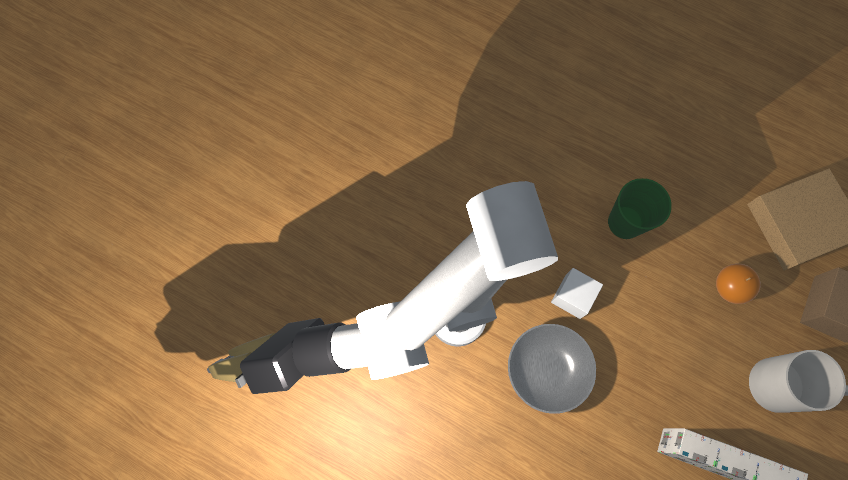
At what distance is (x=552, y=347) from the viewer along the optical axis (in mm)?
1108

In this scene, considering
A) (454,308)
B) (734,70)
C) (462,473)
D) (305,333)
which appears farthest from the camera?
(734,70)

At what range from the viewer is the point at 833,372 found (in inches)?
39.91

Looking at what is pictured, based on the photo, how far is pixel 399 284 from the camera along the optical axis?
113.8 centimetres

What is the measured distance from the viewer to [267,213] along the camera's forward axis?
45.97 inches

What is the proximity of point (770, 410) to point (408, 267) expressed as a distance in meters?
0.625

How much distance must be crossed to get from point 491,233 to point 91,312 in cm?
79.5

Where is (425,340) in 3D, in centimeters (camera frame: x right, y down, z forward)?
(0.2, 11.1, 75.4)

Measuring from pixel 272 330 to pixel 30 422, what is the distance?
1.306 feet

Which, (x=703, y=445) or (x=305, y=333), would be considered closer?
(x=305, y=333)

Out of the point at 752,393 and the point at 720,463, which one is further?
the point at 752,393

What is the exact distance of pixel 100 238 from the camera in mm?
1152

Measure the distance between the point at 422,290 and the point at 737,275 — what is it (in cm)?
63.0

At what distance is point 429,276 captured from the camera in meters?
0.709

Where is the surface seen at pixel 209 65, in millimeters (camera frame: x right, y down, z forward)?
(-391, -318, 1242)

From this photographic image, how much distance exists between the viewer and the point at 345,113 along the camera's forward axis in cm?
122.0

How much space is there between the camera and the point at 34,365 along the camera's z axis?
3.588 ft

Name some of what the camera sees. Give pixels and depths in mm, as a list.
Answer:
- block (577, 293): 1082 mm
- mug (804, 379): 1091 mm
